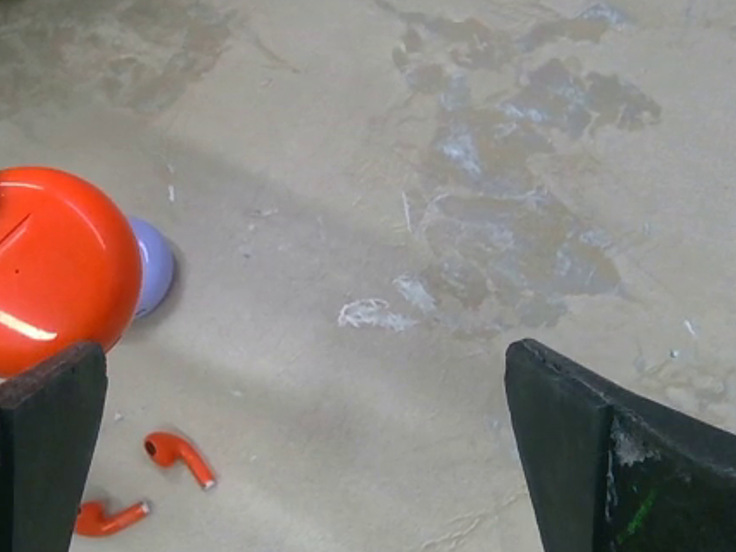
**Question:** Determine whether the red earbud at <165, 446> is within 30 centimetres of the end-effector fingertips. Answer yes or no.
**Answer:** Yes

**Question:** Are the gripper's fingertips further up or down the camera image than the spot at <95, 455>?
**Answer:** Up

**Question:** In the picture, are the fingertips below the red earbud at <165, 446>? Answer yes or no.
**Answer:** No

